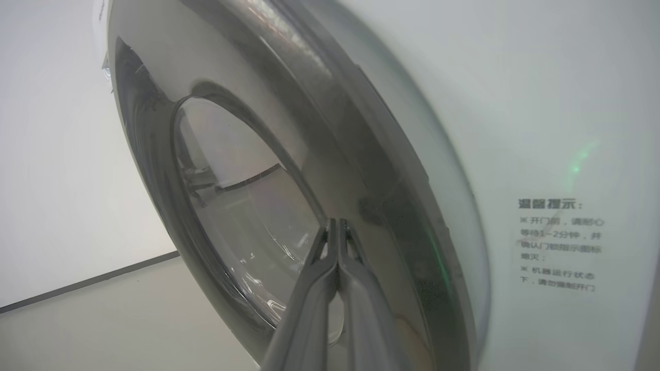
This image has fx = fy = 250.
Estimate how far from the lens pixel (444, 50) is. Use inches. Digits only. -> 4.3
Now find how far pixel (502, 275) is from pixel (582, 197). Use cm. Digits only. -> 5.9
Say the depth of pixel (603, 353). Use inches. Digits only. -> 4.6
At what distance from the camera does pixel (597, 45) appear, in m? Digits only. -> 0.077
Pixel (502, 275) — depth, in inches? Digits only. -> 5.5
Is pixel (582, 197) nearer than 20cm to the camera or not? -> Yes
